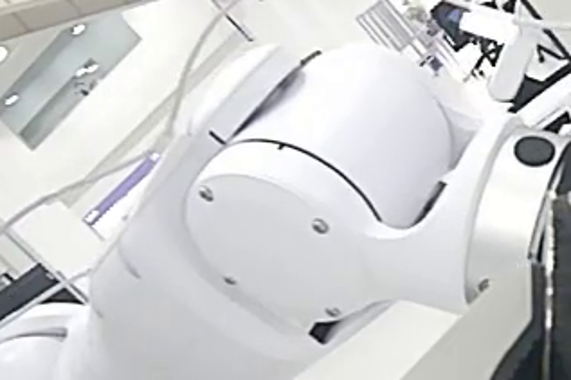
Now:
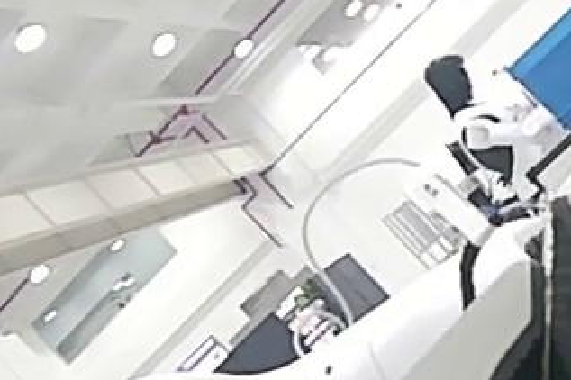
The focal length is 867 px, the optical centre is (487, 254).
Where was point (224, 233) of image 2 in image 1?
[190, 22]
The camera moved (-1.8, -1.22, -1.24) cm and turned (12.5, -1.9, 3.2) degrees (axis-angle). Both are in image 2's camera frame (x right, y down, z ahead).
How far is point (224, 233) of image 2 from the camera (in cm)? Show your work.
Same point in image 1: (190, 22)
Lens distortion: small
Corrected for the turn = (190, 22) rotated by (-12.5, 1.9, -3.2) degrees = (224, 233)
Parallax in x = 224 - 224 = 0 px, too small to triangulate
Depth: about 725.8 cm
